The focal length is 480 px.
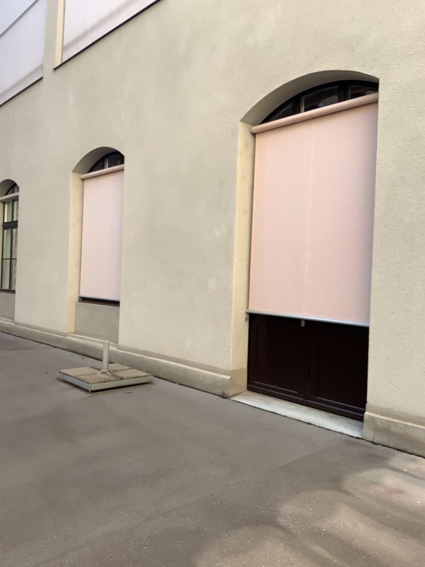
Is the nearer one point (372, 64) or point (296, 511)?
point (296, 511)

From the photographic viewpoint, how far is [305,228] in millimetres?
4945

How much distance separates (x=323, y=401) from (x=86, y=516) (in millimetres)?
2809

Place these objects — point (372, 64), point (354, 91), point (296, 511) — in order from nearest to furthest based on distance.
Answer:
1. point (296, 511)
2. point (372, 64)
3. point (354, 91)

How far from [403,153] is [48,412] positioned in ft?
12.9

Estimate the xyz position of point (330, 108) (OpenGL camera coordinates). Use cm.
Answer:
(116, 173, -475)

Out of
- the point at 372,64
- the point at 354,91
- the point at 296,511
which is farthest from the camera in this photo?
the point at 354,91

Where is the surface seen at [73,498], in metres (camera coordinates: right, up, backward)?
(-0.85, -1.31, -2.89)

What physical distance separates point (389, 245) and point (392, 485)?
1.88 meters

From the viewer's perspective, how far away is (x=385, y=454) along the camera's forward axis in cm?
379

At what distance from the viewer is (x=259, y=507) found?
2.84 meters

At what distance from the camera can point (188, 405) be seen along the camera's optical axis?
16.2 ft

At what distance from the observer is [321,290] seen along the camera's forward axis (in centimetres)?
481

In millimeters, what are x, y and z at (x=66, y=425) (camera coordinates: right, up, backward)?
(-1290, -1258, -4172)

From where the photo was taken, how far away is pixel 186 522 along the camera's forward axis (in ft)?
8.73

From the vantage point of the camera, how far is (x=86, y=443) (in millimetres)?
3783

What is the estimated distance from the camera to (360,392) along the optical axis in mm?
4824

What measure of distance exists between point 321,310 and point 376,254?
901 mm

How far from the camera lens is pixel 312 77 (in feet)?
15.4

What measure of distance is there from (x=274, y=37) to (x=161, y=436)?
411 centimetres

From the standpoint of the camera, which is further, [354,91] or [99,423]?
[354,91]

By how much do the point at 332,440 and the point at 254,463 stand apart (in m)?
0.90
